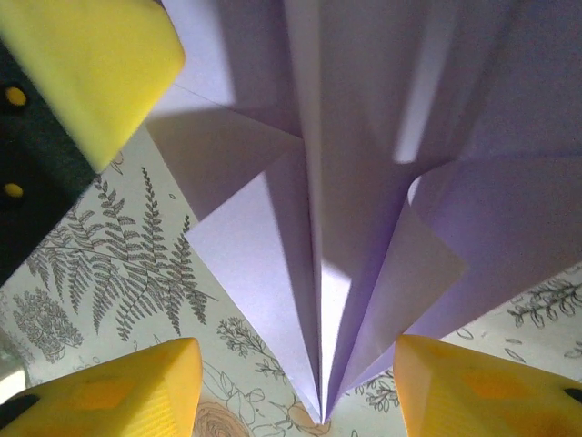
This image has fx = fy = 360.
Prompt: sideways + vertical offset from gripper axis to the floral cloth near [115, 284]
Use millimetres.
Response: 91 to the left, then 34 down

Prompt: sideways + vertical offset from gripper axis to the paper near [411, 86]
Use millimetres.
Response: 30 to the right, then 64 up

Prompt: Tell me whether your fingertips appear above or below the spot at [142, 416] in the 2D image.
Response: above

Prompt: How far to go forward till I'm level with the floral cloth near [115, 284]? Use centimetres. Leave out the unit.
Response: 7.9

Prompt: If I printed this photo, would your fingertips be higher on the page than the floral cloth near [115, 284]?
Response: no

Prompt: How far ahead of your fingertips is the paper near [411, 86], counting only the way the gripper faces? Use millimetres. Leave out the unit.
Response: 29

